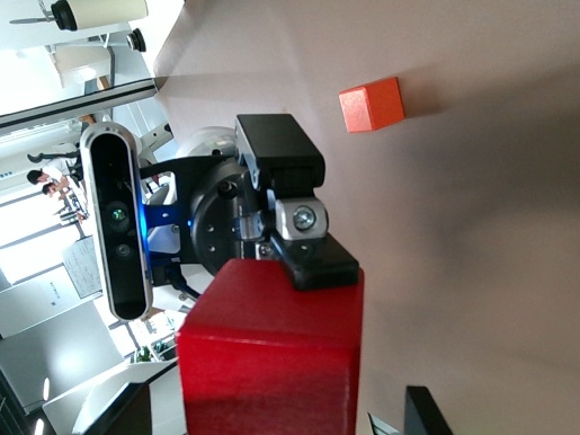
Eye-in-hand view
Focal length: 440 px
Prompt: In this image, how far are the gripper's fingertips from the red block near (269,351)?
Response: 0.7 inches.

